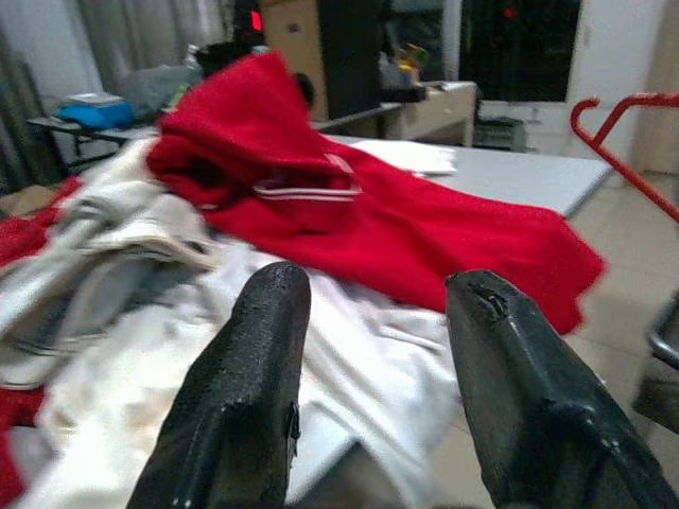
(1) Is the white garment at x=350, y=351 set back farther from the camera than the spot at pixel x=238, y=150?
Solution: no
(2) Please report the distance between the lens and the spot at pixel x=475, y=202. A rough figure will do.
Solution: 45 cm from the camera.
